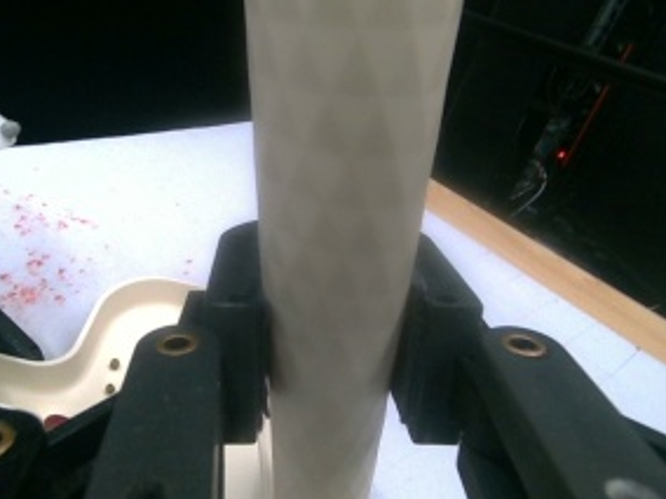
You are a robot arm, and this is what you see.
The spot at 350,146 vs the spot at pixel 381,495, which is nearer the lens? It looks like the spot at 350,146 is nearer.
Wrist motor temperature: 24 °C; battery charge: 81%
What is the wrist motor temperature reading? The wrist motor temperature is 24 °C.
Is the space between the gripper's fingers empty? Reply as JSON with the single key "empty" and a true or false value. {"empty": false}
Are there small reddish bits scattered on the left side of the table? Yes, there are.
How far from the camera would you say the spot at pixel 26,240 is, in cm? Roughly 29.6 centimeters from the viewpoint.
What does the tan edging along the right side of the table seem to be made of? Wood
